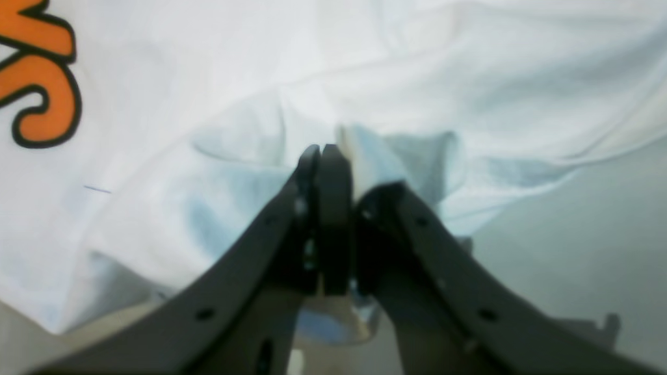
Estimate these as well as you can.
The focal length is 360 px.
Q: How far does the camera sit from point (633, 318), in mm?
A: 124 mm.
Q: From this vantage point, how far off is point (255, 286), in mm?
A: 67 mm.
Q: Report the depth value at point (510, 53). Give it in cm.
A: 11.0 cm.
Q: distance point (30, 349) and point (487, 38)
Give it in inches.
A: 9.6 in.
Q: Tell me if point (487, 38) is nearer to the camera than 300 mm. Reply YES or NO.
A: YES.
